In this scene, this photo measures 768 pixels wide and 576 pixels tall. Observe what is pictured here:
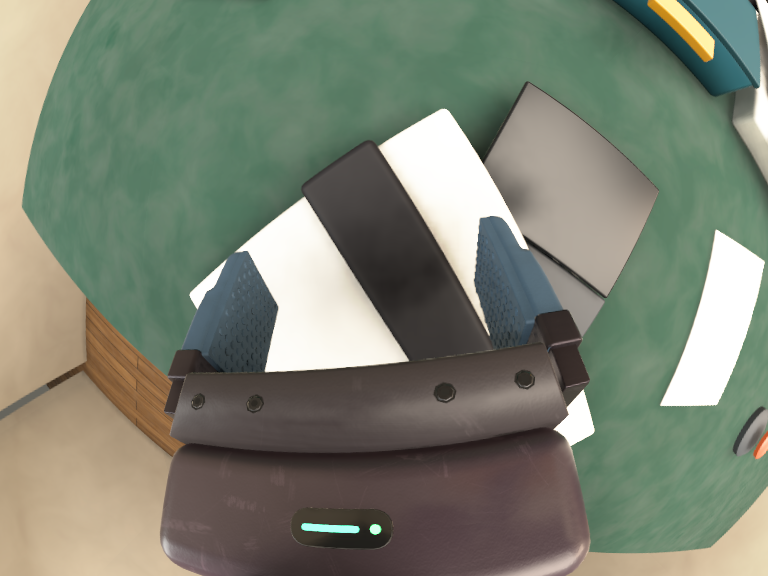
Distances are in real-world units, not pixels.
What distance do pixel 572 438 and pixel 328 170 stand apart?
25.7 cm

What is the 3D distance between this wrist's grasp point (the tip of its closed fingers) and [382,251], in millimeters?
37

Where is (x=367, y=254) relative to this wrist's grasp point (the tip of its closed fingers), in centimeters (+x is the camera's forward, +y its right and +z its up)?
(3.6, -0.1, 0.9)

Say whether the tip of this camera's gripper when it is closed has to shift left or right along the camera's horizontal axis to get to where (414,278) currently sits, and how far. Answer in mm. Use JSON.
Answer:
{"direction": "right", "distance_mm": 24}

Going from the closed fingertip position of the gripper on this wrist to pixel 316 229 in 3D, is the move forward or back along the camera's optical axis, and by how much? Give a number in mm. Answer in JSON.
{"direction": "forward", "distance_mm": 44}

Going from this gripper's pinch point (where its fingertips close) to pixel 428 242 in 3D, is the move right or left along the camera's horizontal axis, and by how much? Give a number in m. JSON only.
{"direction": "right", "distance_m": 0.031}

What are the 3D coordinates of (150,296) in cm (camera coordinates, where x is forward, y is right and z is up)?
(24.2, -22.9, -0.8)

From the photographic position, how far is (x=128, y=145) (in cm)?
20.9

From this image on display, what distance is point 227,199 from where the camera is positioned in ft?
0.69

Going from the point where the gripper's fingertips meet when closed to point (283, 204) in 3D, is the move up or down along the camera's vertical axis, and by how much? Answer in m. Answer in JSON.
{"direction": "up", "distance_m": 0.051}

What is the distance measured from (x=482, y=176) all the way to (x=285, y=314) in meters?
0.15

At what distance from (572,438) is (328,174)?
0.26 metres

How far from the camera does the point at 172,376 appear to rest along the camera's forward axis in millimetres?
78

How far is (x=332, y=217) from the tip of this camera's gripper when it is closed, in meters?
0.05

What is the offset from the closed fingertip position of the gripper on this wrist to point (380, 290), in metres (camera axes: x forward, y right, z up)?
(0.040, 0.006, -0.011)

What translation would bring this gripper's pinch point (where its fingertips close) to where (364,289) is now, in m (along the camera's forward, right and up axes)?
(0.043, -0.003, -0.010)

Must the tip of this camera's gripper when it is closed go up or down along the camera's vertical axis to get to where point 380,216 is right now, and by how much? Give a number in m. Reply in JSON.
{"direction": "up", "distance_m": 0.029}

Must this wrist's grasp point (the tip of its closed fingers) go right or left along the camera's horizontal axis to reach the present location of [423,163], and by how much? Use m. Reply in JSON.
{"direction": "right", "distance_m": 0.029}

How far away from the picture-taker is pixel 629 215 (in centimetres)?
15.3

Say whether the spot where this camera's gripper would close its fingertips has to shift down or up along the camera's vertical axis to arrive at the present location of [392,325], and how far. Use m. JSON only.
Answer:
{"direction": "down", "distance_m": 0.031}
